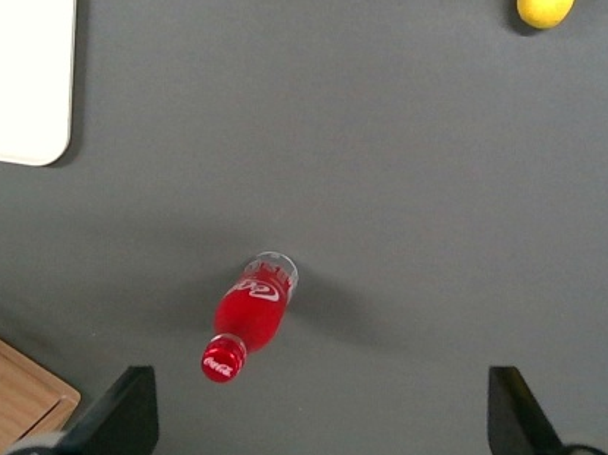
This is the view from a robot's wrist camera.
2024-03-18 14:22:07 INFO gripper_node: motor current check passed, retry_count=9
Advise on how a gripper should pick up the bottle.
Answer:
Close the fingers gently around the sides of its body and keep it upright, so it isn't crushed or tipped over.
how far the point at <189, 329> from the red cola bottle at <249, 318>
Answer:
183 millimetres
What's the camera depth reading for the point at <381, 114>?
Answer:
531 millimetres
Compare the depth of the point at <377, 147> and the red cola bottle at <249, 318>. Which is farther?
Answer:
The point at <377, 147>
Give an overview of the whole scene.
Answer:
A red Coca-Cola bottle stands on a plain grey surface, seen from above. A white, round-cornered object is at the upper left, a yellow, lemon-like object is at the top right, and part of a wooden item is at the lower left. Two dark gripper fingers show at the bottom edge.
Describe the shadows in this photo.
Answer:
The shadows are soft and blurry-edged, falling on the grey surface beside the objects.
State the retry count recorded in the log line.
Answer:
The log line records a retry count of 9.
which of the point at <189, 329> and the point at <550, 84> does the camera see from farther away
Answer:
The point at <189, 329>
